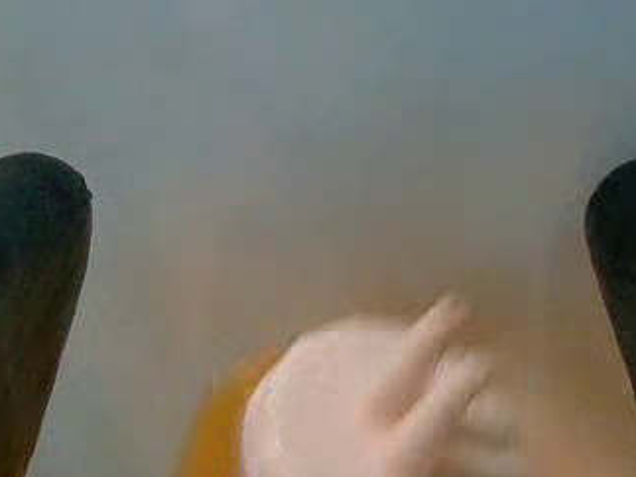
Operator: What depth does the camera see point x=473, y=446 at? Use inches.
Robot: 3.6 in
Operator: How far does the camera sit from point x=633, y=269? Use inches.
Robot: 3.4 in
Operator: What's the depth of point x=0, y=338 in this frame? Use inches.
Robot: 2.8 in
